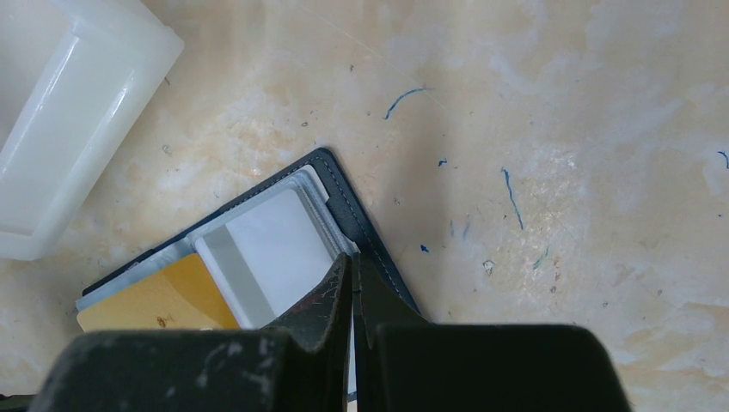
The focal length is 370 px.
How far away does the surface at (199, 365) sit from the point where this was shot? Tell me briefly.
=> About 3.2 cm.
How far does the camera sit from the surface at (484, 60)? Tell me briefly.
=> About 13.0 cm from the camera.
The surface at (270, 249) closer than 10 cm to the lens?
=> no
Given the surface at (47, 242) and the surface at (72, 257), return the one closer to the camera. Tell me briefly.
=> Looks like the surface at (47, 242).
From the camera, how far is the surface at (107, 50)? Answer in a sentence.
=> It's roughly 11.9 cm from the lens.
